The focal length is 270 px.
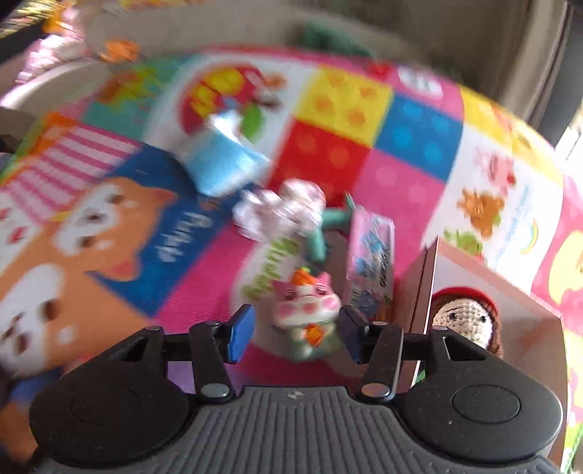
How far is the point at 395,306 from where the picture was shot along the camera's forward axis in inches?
8.59

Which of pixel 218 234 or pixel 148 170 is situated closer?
pixel 218 234

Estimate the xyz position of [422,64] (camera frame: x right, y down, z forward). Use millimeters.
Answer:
(398, -571, 642)

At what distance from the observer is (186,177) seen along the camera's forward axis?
294 millimetres

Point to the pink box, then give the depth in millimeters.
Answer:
[424,291], 175 millimeters

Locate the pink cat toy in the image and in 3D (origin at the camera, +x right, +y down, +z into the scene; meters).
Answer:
(304, 310), at (0.006, 0.043, 0.181)

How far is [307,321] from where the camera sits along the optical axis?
0.179 m

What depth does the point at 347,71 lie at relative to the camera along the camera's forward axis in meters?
0.300

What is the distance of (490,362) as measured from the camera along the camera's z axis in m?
0.059

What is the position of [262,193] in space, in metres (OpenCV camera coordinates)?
(-0.030, -0.048, 0.243)

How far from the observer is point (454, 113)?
279 mm

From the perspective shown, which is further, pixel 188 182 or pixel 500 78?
pixel 500 78

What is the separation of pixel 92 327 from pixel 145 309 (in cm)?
5.1

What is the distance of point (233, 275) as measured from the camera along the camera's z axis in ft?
0.744

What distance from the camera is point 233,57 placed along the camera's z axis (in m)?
0.322

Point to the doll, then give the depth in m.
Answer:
[465,317], 0.163 m

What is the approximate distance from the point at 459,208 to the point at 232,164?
26.0 centimetres

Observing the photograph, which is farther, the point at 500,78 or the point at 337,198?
the point at 500,78

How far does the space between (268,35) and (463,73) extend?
0.677 m

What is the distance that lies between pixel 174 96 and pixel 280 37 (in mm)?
664
